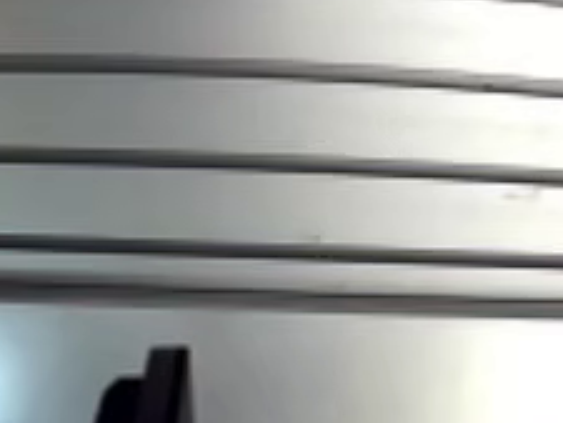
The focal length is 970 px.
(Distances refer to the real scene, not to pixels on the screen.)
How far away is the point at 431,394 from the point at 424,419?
0.055 feet

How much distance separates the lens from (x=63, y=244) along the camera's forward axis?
0.518 m

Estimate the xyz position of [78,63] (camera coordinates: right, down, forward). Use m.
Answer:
(-0.105, -0.077, 0.488)

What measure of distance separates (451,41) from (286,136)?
0.100 m

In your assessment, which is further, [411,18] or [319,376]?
[319,376]

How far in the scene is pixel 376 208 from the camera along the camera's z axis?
518mm

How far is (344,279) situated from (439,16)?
15.3 centimetres

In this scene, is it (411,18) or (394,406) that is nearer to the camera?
(411,18)

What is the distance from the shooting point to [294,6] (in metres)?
0.480

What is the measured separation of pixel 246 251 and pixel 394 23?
0.481 ft

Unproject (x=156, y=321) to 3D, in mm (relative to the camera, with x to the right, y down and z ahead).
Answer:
(-68, 60, 520)

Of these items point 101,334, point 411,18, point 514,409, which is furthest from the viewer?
point 514,409

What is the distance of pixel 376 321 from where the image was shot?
52.6 centimetres

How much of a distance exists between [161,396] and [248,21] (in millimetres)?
359

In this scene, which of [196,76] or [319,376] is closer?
[196,76]

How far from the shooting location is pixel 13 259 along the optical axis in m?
0.516

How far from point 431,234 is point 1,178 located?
235 millimetres

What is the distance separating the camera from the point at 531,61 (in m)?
0.496

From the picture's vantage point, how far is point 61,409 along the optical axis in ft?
1.744

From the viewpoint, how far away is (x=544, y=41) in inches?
19.43

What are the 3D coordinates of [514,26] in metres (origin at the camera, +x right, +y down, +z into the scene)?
(0.122, -0.098, 0.490)

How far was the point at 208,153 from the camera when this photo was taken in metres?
0.507

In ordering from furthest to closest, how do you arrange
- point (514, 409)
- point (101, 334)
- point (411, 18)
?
point (514, 409) → point (101, 334) → point (411, 18)
